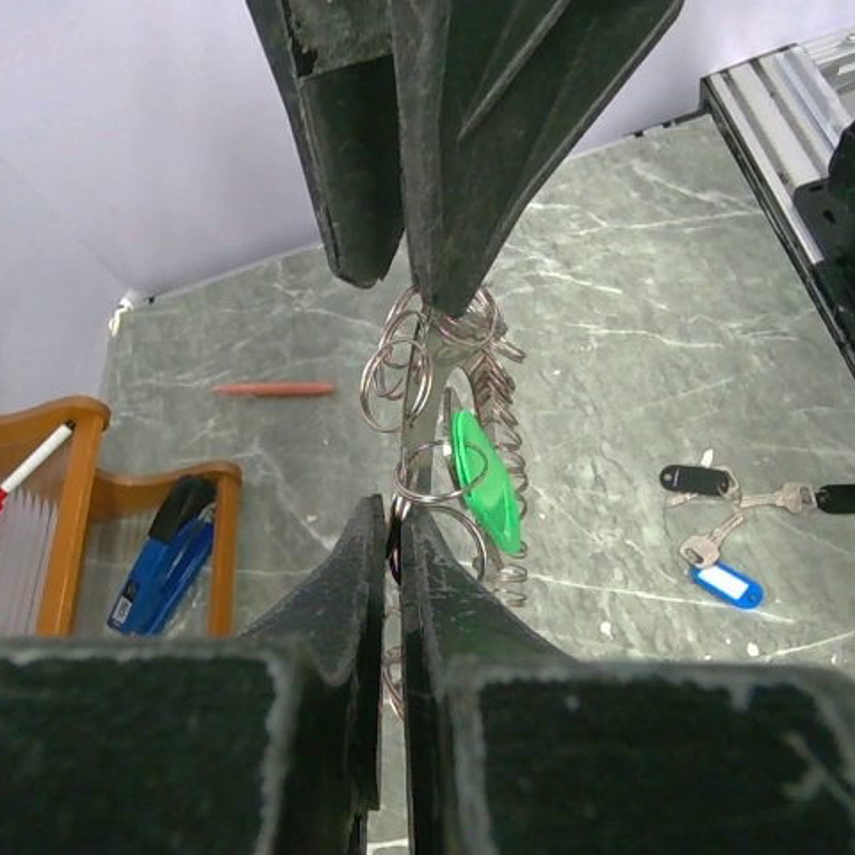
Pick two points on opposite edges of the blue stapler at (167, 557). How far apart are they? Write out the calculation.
Real span: about 5.3 cm
Edge pixels: (145, 547), (198, 573)
Span in the image = sqrt((198 - 145)^2 + (573 - 547)^2) = 59 px
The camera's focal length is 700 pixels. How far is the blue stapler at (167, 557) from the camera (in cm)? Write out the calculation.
Depth = focal length * real span / span in the image = 700 * 5.3 / 59 = 62.9 cm
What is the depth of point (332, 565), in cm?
10.6
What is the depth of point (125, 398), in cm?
78.5
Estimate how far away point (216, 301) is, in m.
0.815
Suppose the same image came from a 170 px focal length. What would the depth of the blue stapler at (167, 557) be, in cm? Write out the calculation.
Depth = focal length * real span / span in the image = 170 * 5.3 / 59 = 15.3 cm
